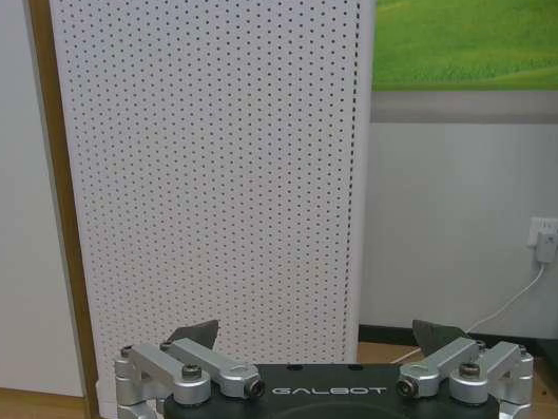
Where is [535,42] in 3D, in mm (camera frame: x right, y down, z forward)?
(651, -423, 1047)

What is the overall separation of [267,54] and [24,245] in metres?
0.637

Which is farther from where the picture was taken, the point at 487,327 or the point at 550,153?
the point at 487,327

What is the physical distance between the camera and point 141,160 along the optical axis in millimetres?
761

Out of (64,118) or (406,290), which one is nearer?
(64,118)

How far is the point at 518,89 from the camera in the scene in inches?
42.33

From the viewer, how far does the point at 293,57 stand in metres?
0.671

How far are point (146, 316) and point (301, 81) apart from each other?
0.539 m

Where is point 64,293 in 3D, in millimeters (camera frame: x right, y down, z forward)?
(-455, 180, 887)

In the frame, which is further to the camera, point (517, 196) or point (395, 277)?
point (395, 277)

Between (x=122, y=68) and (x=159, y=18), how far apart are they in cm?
10.5

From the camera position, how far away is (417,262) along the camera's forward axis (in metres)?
1.224

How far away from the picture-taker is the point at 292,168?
70.8 cm

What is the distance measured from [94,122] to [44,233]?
0.891 feet

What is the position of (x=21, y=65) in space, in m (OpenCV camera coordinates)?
(-0.473, -0.263, 0.792)

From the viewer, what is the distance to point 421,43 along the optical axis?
1.100 metres

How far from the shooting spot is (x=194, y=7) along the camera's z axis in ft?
2.246

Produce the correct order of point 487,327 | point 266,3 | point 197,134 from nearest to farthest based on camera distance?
1. point 266,3
2. point 197,134
3. point 487,327

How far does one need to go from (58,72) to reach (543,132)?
114.1 centimetres

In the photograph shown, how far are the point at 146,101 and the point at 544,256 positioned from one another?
1.087 meters

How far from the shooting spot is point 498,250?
1170 millimetres

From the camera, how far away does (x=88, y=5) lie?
28.27 inches

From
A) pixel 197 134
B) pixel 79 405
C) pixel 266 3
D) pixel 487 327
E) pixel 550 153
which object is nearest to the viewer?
pixel 266 3
